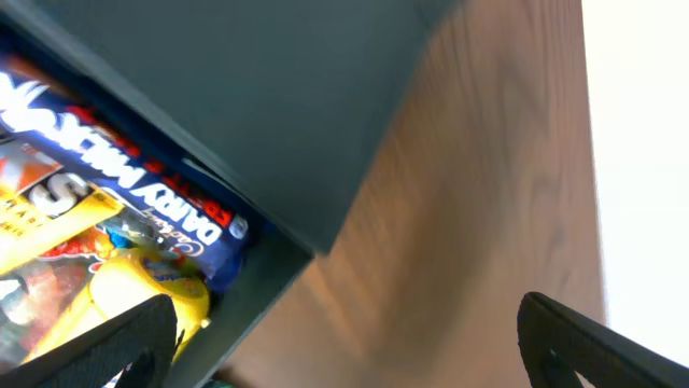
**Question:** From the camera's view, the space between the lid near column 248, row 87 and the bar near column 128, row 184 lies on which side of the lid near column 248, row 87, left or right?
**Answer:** Left.

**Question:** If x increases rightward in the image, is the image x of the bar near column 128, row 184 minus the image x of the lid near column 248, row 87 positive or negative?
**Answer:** Negative.

